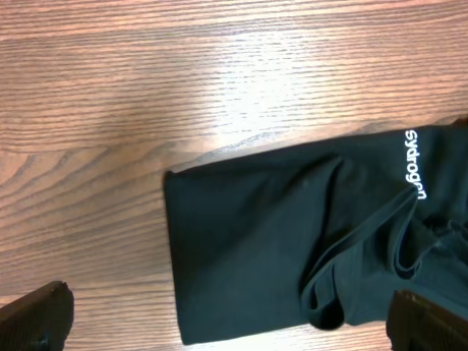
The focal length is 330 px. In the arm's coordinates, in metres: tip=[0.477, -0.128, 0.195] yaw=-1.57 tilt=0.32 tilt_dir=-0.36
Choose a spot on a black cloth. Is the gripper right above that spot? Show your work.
Black cloth: pixel (315, 225)
Going straight down, the gripper lands at: (205, 187)
Error right in the image: about 0.099 m
Error up in the image: about -0.034 m
Image right, in the arm's axes = (cos(yaw), sin(yaw)) = (cos(-1.57), sin(-1.57)) = (0.001, -1.000)
Image up, in the arm's axes = (-sin(yaw), cos(yaw)) = (1.000, 0.001)
Move = error right * image right + error up * image up = 0.099 * (0.001, -1.000) + (-0.034) * (1.000, 0.001) = (-0.034, -0.099) m
Target = tip + move = (0.477, -0.128) + (-0.034, -0.099) = (0.443, -0.227) m
Length of the move = sqrt((-0.034)^2 + (-0.099)^2) = 0.105 m
Lined up (within 0.02 m)? 0.105 >= 0.02, so no
